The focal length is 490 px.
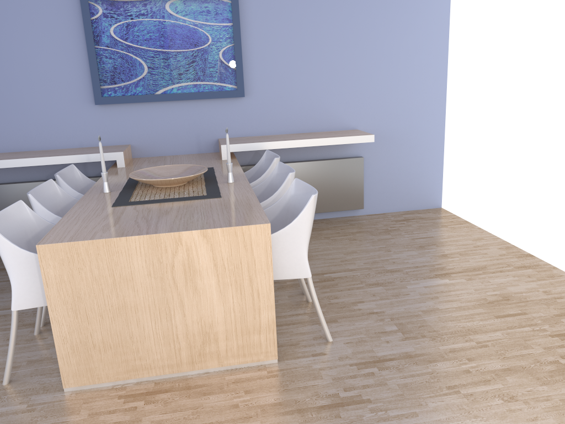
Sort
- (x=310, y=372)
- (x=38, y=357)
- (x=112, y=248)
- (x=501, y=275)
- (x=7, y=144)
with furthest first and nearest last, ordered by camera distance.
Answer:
1. (x=7, y=144)
2. (x=501, y=275)
3. (x=38, y=357)
4. (x=310, y=372)
5. (x=112, y=248)

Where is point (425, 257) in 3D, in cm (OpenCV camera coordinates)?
(107, 34, 366)

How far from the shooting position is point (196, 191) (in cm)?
291

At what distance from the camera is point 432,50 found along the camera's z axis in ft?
14.8

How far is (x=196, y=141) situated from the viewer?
437 centimetres

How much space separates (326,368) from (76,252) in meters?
1.26

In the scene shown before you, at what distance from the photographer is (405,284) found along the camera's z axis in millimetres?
3218

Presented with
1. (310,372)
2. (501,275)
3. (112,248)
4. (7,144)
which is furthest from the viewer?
(7,144)

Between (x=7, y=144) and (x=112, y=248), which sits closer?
(x=112, y=248)

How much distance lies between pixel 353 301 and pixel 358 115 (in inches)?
83.8

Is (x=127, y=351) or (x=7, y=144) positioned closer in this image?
(x=127, y=351)

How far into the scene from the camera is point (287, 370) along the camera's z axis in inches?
92.2

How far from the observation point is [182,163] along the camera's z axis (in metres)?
3.93

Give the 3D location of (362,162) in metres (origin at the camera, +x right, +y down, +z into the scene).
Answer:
(0.75, -0.47, 4.60)

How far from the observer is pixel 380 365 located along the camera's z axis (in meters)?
2.35

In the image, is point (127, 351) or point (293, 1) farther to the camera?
point (293, 1)

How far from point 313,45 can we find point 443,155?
5.47 feet

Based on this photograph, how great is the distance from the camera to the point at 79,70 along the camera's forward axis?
13.3 feet

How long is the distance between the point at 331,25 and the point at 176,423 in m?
3.50

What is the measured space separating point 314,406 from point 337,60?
3203mm

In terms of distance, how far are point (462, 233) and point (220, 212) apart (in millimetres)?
2529

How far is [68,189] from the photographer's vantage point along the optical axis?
3.29 meters

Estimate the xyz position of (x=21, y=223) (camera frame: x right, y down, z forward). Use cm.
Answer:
(-136, 6, 255)
